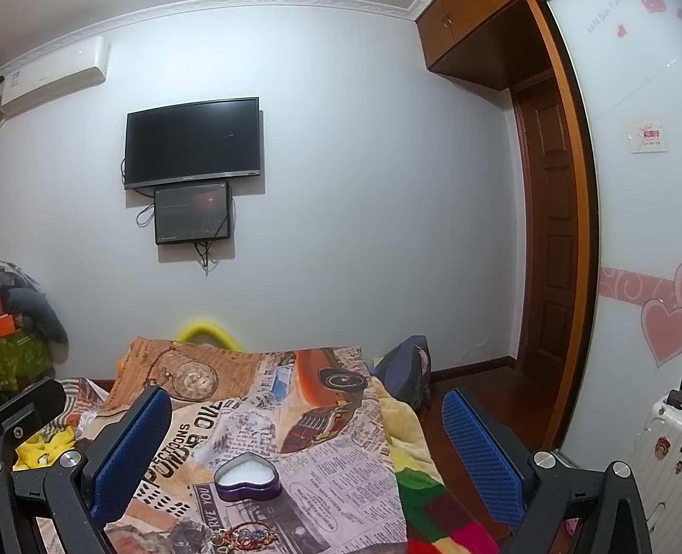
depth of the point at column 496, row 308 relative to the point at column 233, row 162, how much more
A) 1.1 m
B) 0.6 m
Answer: B)
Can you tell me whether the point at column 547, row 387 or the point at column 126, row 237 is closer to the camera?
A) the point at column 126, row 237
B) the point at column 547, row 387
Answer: A)
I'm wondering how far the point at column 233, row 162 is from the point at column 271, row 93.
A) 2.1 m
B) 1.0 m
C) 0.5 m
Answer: C)
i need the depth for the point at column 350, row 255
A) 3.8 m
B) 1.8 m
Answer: B)
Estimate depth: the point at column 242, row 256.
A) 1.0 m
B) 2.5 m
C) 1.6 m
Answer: C)
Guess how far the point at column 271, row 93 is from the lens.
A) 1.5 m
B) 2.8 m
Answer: A)
